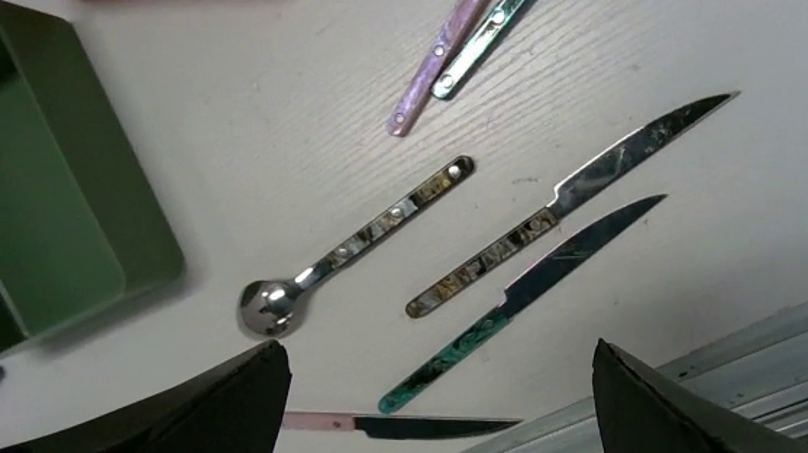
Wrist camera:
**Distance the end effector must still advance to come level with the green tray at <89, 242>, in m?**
0.220m.

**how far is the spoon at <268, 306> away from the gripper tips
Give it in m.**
0.288m.

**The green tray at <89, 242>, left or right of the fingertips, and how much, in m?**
0.284m left.

